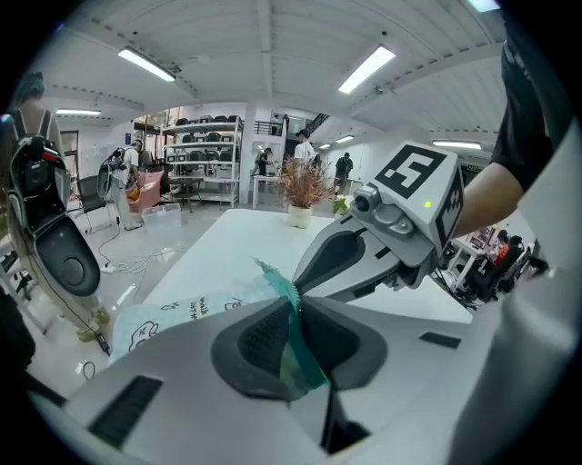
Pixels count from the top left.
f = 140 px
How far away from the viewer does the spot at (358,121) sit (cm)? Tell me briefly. Maybe 277 centimeters.
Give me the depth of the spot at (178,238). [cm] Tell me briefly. It's about 158 centimeters away.
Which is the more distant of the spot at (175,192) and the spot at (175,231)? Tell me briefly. Looks like the spot at (175,192).
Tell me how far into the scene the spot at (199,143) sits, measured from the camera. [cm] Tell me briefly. Its depth is about 229 centimeters.
